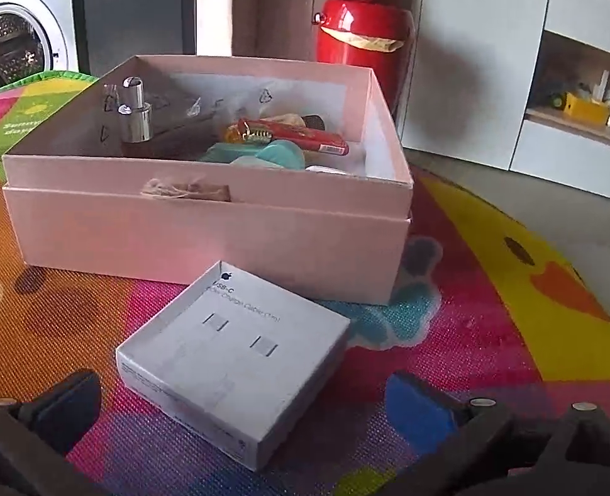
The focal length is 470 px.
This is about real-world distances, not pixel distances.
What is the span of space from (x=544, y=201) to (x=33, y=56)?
1.841m

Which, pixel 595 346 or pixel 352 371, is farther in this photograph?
pixel 595 346

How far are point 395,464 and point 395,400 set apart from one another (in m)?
0.056

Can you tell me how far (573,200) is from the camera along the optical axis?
157.1 cm

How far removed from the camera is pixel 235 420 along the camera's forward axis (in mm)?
146

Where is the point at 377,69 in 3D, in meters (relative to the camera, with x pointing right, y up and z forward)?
(0.193, 0.453, 1.132)

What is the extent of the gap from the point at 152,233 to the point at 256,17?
1265 mm

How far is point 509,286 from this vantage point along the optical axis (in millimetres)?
261

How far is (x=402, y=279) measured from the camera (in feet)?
0.823

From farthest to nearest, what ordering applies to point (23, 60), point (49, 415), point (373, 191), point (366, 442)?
point (23, 60), point (373, 191), point (366, 442), point (49, 415)

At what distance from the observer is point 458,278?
0.256 m

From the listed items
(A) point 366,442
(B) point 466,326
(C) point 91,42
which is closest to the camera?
(A) point 366,442

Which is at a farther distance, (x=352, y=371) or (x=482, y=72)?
(x=482, y=72)

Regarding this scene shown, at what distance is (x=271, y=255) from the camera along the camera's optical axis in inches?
8.49

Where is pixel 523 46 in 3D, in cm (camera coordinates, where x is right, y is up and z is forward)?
(77.2, 68.7, 138.7)

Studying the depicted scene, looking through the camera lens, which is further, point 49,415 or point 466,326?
point 466,326

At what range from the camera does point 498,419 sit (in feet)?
0.276

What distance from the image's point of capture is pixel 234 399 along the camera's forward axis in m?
0.153

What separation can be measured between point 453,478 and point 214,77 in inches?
13.81

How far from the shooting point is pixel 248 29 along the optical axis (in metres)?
1.241

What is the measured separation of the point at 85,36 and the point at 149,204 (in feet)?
4.173

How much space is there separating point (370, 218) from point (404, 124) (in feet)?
5.097

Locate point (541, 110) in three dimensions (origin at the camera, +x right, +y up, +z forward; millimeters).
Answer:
(900, 512, 1553)
